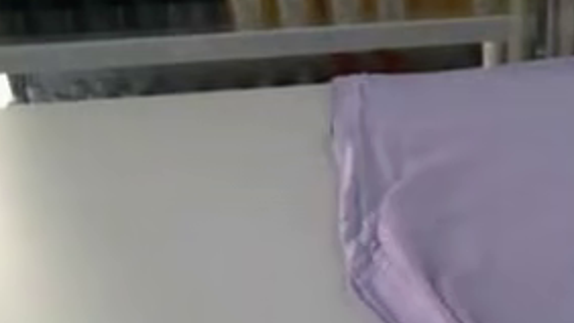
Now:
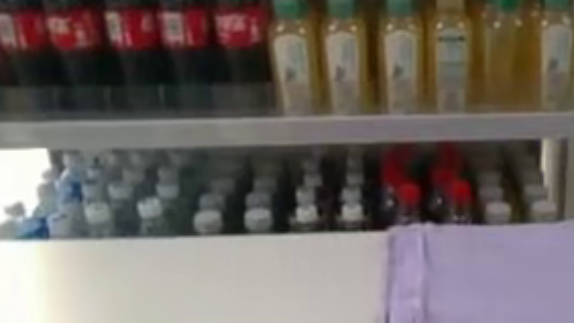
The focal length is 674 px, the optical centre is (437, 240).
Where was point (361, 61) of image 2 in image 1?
out of view
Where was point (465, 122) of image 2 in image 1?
[404, 30]
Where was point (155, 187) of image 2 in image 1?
hidden
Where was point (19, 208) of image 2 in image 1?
out of view
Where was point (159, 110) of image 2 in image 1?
[120, 31]
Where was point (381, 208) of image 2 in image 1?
hidden
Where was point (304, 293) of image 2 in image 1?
[262, 124]
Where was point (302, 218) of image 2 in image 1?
hidden
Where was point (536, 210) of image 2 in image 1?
hidden
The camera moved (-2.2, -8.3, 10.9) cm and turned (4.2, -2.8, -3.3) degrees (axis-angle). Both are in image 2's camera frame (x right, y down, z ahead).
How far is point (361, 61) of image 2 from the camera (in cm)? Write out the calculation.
Same point in image 1: out of view, so can't triangulate
Estimated depth ≈ 92.6 cm
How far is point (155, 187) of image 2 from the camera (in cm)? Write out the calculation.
Same point in image 1: hidden, so can't triangulate
Estimated depth ≈ 105.9 cm
